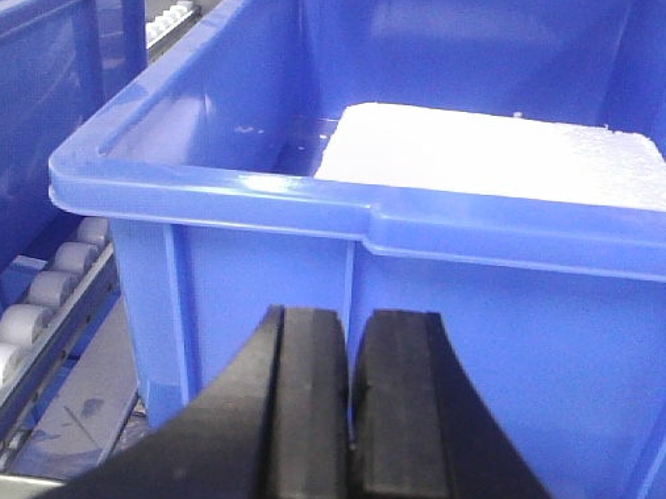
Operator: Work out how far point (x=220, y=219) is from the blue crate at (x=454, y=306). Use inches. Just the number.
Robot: 3.6
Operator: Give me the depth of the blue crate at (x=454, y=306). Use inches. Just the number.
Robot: 9.6
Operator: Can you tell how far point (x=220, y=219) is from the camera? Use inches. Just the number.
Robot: 8.5
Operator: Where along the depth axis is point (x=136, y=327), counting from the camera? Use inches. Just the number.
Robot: 10.8
